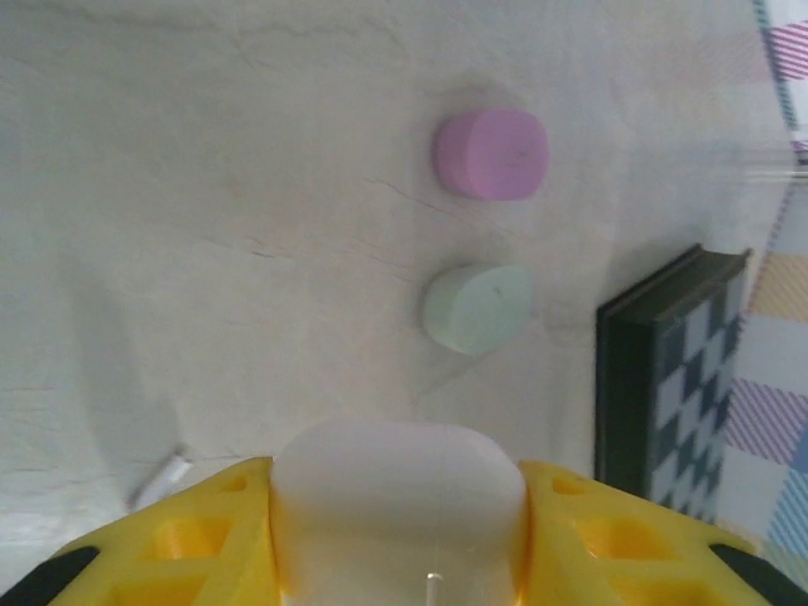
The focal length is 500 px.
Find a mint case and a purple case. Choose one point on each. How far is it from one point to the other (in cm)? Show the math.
Mint case: pixel (477, 308), depth ≈ 23.1 cm
Purple case: pixel (491, 153), depth ≈ 21.7 cm
Gap across the image ≈ 6.8 cm
Depth gap = 23.1 - 21.7 = 1.4 cm
Distance = √(gap across the image² + depth gap²) = √(6.8² + 1.4²) = 6.9 cm
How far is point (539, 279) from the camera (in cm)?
30.3
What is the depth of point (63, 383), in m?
0.152
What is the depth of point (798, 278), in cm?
63.3
